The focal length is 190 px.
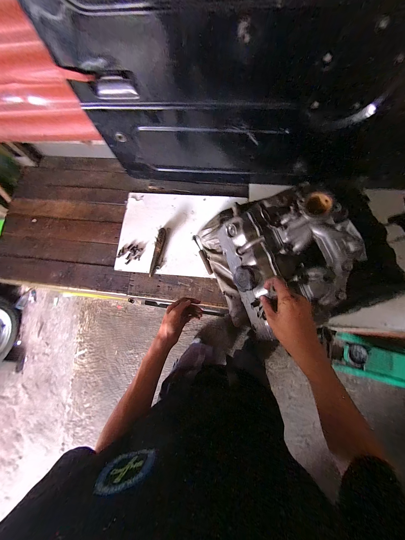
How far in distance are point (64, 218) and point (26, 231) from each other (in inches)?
6.90

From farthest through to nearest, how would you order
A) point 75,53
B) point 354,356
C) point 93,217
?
point 354,356 → point 93,217 → point 75,53

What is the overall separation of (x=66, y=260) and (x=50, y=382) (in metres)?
1.194

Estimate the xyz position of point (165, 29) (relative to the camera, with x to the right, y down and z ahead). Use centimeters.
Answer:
(-9.2, -59.7, 48.1)

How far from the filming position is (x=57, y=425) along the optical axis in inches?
52.64

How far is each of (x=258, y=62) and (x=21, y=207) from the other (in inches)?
42.38

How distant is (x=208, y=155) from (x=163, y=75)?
0.296 metres

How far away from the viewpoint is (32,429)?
135.3 cm

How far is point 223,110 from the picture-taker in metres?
0.668

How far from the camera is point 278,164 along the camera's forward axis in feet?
2.488

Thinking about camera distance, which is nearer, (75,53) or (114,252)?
(75,53)

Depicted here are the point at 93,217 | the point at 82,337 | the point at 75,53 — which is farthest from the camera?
the point at 82,337

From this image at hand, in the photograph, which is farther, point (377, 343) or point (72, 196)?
point (377, 343)

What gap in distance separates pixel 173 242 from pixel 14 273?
0.705 meters

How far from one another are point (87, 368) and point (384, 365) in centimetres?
185.8

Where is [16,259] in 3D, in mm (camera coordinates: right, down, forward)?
(-811, -45, 846)

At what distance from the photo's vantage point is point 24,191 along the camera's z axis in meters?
0.950

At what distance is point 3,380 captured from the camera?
1402 millimetres

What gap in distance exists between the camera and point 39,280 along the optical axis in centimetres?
80.4

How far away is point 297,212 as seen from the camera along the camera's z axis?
441mm

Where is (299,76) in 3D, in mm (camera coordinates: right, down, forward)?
(288, -572, 571)

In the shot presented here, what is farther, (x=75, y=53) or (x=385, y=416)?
(x=385, y=416)

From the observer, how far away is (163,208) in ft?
2.752
